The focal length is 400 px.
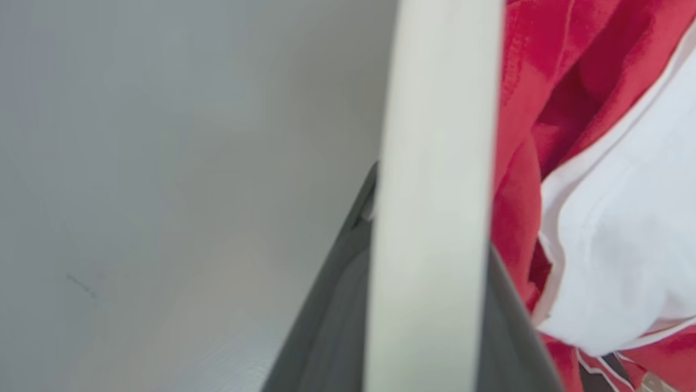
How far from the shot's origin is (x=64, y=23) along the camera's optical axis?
0.178 m

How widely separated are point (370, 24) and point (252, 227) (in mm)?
112

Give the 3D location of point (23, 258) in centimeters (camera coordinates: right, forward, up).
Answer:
(-14.6, 19.4, -2.8)

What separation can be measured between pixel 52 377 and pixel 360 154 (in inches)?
6.97

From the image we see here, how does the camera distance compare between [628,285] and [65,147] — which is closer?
[628,285]

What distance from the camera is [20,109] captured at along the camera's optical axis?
0.601ft

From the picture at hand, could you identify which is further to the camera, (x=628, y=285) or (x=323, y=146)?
(x=323, y=146)

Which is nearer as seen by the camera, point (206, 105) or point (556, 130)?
point (556, 130)

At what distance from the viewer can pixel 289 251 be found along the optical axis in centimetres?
19.7

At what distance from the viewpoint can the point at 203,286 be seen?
0.199m

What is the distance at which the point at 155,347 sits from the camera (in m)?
0.203

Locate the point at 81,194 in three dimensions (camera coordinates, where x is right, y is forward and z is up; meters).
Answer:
(-0.120, 0.190, 0.001)

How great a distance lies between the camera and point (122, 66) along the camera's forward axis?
7.13 inches

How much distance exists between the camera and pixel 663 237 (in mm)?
120

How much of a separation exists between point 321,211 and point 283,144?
0.120 feet

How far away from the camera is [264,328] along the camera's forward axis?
0.203 m

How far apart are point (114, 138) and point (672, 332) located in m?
0.244

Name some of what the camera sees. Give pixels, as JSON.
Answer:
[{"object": "white handle", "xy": [439, 113]}]
